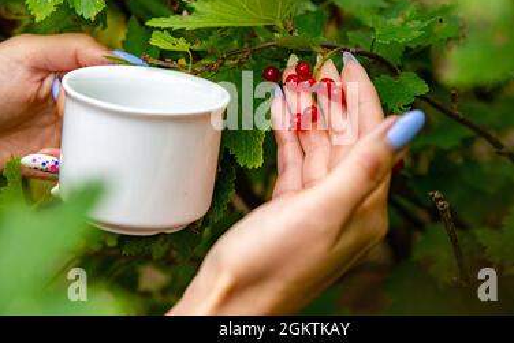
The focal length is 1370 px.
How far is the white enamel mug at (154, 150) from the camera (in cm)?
71.8
